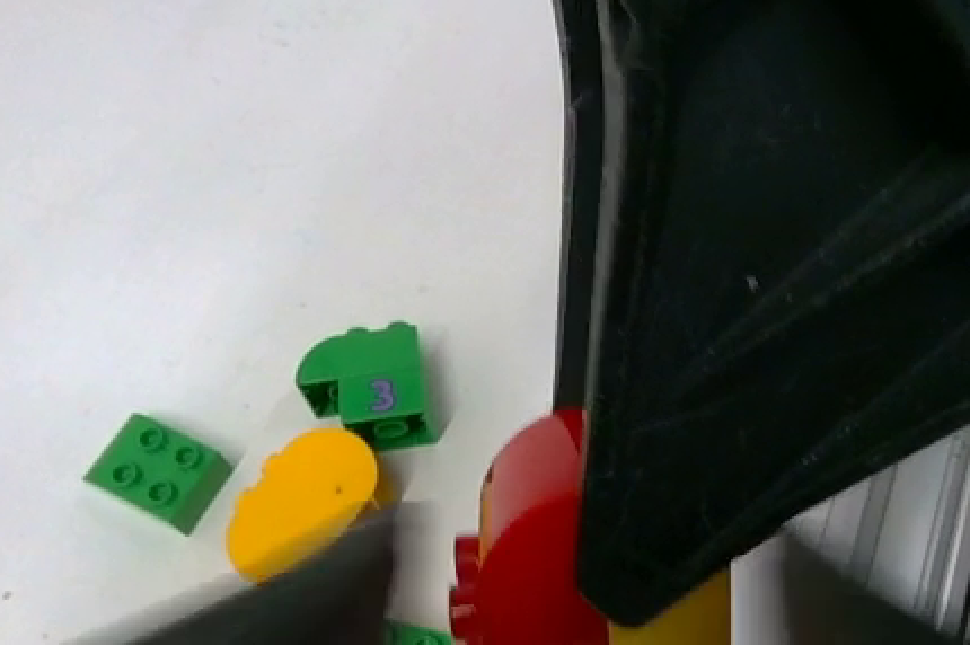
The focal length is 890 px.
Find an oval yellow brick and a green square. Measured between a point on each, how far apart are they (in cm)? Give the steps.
Oval yellow brick: pixel (319, 483), depth ≈ 31.6 cm
Green square: pixel (154, 467), depth ≈ 32.9 cm
Offset across the image ≈ 6.6 cm
Depth offset = 32.9 − 31.6 = 1.3 cm
Total distance = √(offset across the image² + depth offset²) = √(6.6² + 1.3²) = 6.7 cm
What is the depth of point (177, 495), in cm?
32.5
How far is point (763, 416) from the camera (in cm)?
11.2
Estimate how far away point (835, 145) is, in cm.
9.9
